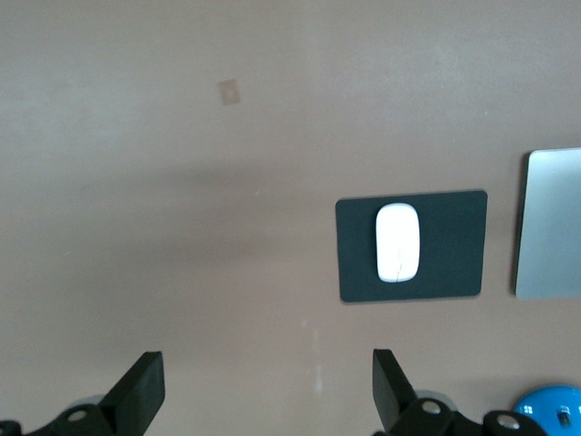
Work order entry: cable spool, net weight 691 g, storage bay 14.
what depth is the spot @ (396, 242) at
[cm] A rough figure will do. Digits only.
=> 48
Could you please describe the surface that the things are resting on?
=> They are resting on a plain, smooth, greyish-beige surface with a few faint marks.
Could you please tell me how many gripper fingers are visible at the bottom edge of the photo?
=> Two fingers
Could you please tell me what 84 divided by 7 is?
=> It is 12
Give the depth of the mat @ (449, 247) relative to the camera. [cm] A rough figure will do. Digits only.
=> 50
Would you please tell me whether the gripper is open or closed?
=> The gripper is open, with its two fingers spread well apart.
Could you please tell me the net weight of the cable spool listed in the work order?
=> The net weight of the cable spool is listed as 691 g.
